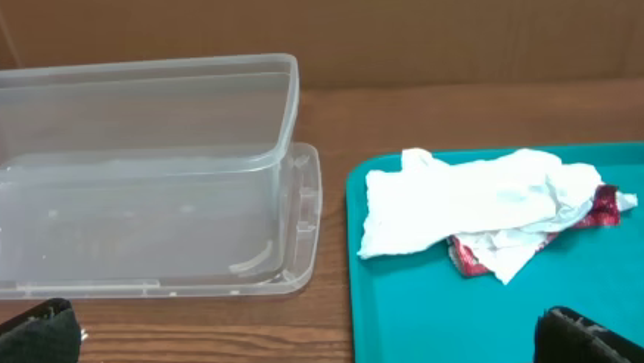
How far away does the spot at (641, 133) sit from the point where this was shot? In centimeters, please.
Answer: 47.2 centimeters
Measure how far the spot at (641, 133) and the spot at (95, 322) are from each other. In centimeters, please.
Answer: 50.9 centimeters
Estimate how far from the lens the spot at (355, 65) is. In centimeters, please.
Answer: 60.5 centimeters
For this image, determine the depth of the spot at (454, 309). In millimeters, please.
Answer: 304 millimeters
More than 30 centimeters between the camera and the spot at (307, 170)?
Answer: yep
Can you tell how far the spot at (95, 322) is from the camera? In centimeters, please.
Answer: 31.4 centimeters
